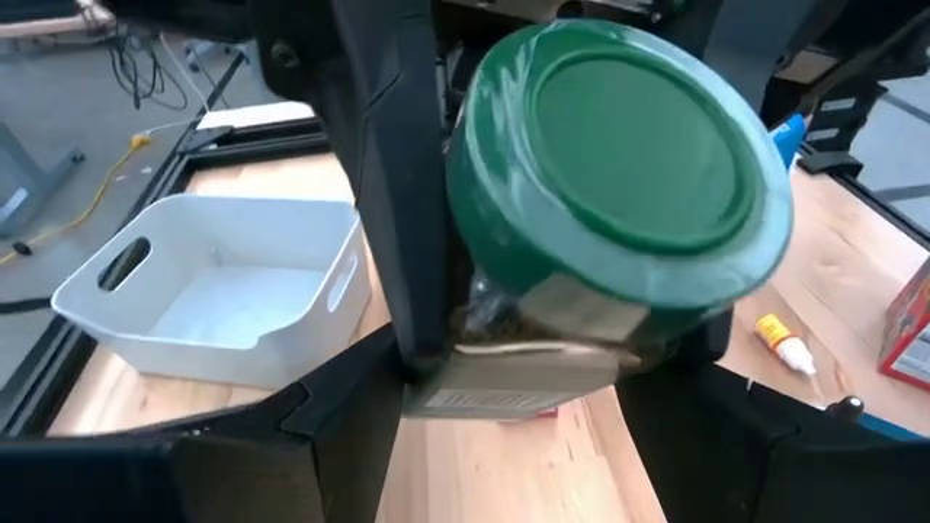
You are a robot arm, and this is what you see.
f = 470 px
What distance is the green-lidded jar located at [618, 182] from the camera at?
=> Approximately 6.0 centimeters
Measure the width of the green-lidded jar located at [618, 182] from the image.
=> Approximately 4.6 centimeters
